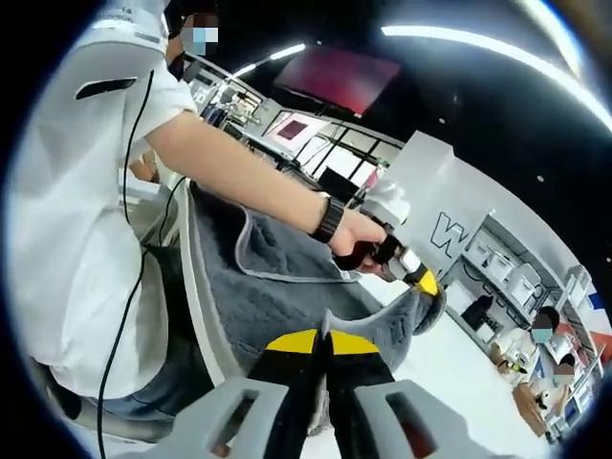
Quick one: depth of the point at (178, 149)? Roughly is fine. 0.2 m.
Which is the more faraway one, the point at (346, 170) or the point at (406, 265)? The point at (346, 170).
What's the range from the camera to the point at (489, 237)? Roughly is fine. 2.0 m.
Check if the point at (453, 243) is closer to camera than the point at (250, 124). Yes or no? Yes.
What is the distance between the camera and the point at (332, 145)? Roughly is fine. 4.7 m.
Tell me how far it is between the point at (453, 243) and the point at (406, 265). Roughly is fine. 2.7 m.
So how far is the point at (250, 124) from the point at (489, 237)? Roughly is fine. 6.1 m.
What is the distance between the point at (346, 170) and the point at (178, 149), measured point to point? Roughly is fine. 4.4 m.
